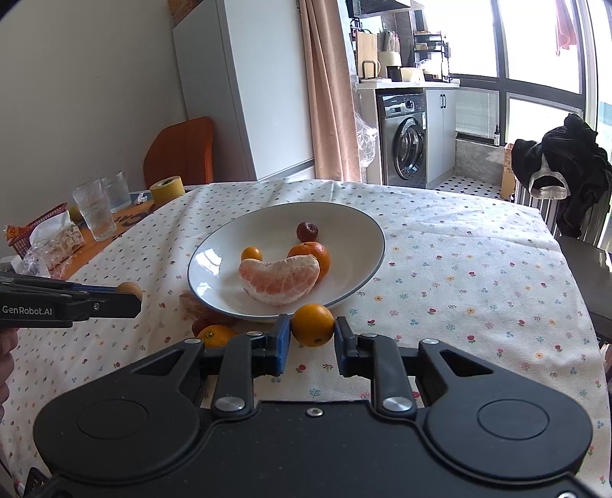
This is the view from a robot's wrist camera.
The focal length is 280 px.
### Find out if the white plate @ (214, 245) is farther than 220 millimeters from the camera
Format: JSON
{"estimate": true}

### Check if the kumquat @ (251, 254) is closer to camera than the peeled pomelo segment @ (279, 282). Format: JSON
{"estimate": false}

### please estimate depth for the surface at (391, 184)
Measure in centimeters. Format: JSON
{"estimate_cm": 173.4}

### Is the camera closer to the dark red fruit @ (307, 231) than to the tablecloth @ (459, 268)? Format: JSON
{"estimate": false}

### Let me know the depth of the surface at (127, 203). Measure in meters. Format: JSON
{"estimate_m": 0.657}

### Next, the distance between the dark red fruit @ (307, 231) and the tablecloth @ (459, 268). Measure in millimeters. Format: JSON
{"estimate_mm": 179}

